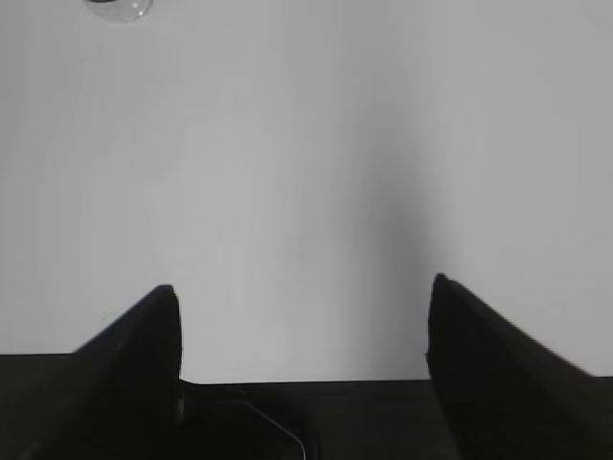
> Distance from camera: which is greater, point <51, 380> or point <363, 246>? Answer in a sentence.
Given point <51, 380> and point <363, 246>, the farther one from the lens is point <363, 246>.
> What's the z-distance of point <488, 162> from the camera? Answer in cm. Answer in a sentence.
From the lens, point <488, 162> is about 39.4 centimetres away.
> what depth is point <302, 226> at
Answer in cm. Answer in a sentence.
Measured from the camera, point <302, 226> is 38.9 centimetres away.
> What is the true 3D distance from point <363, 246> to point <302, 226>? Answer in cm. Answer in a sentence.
The estimated distance from point <302, 226> to point <363, 246> is 5.3 centimetres.
